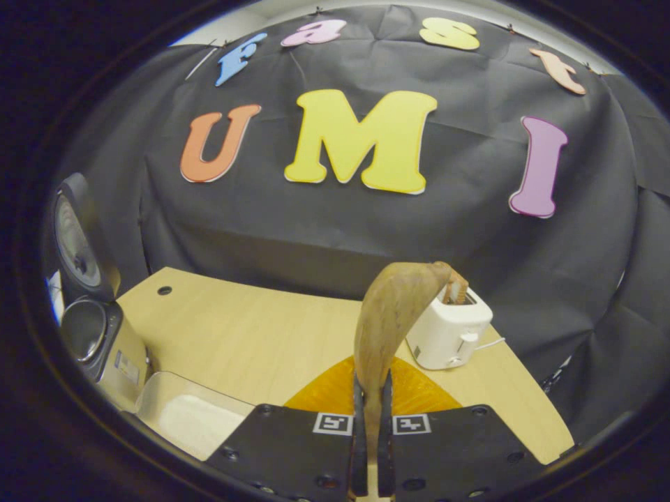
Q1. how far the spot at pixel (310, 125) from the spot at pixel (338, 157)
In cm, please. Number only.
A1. 13.6

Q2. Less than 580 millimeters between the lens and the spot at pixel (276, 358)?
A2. yes

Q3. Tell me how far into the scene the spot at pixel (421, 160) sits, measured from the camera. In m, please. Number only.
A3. 0.461

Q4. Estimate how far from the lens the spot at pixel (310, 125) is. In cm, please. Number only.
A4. 50.4

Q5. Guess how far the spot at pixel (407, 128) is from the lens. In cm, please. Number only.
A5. 44.3

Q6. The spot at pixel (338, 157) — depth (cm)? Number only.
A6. 51.4

